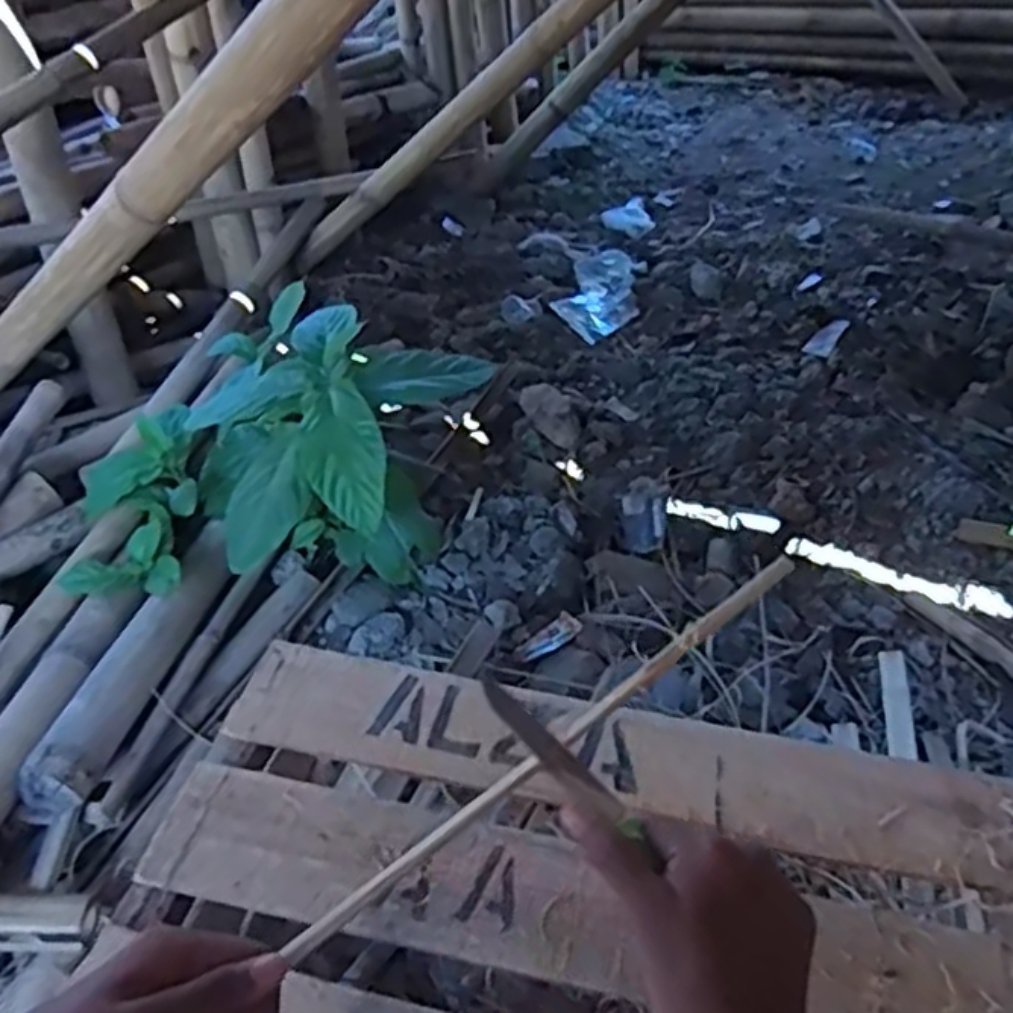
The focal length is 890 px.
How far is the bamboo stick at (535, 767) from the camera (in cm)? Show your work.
Edges: (343, 927), (772, 563)
Physical span ≈ 27.6 cm
Apparent span = √((772 - 343)² + (927 - 563)²) = 563 px
Depth = focal length · physical span / apparent span = 890 · 27.6 / 563 = 43.6 cm
